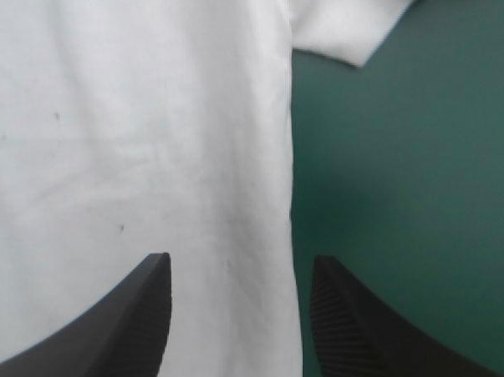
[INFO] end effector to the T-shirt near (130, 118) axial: 0.066 m
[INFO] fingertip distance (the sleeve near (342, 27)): 0.103 m
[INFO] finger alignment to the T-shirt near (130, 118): 0.045 m to the left, 0.035 m up
